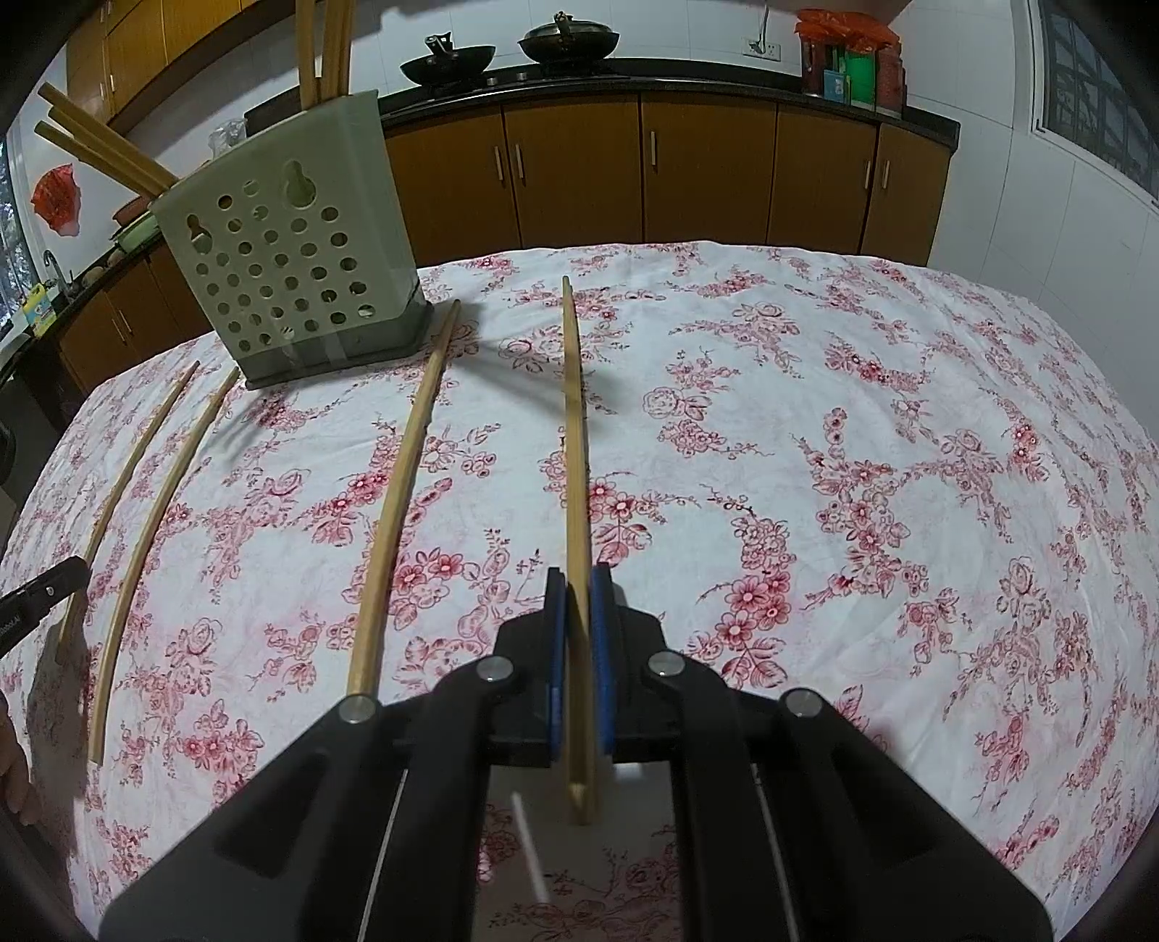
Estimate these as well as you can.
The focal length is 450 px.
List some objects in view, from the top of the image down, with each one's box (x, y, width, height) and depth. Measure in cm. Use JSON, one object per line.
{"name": "wooden cabinet", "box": [640, 93, 137, 151], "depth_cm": 102.1}
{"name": "wooden cabinet", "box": [503, 96, 140, 151], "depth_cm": 104.1}
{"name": "wooden cabinet", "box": [767, 107, 110, 147], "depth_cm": 101.4}
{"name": "wooden cabinet", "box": [386, 108, 134, 159], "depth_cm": 105.6}

